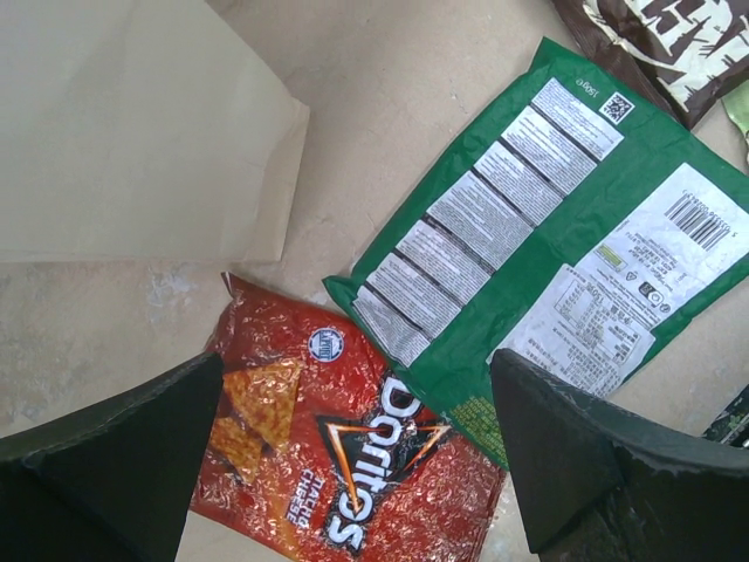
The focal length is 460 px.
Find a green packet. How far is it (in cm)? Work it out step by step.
Pixel: (550, 269)
Edge pixels: (421, 402), (677, 123)
Span in pixels = √((677 − 421)² + (402 − 123)²) = 379 px
Real span ≈ 23.8 cm
Distance from the camera = focal length × real span / span in pixels = 460 × 23.8 / 379 = 28.9 cm
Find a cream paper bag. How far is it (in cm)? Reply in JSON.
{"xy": [141, 129], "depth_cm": 18.3}
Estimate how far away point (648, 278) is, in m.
0.29
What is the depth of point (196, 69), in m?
0.21
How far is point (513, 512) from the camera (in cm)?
31.7
